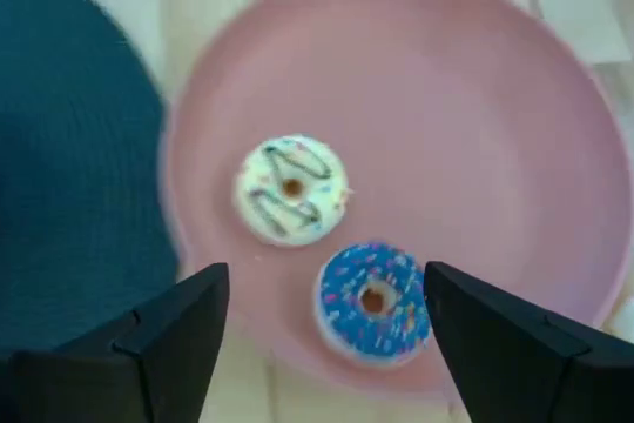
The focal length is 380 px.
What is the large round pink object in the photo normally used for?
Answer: Holding or serving food
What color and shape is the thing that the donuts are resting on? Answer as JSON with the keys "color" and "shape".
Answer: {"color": "pink", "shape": "round"}
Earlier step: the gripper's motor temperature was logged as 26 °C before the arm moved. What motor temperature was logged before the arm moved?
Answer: The motor temperature was logged as 26 °C.
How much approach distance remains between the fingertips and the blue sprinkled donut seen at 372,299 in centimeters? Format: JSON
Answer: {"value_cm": 2.7}
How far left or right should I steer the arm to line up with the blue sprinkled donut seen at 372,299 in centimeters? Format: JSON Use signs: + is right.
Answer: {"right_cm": 1.9}
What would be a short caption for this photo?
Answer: Gripper reaching for decorated donuts
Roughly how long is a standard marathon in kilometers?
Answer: About 42 kilometers
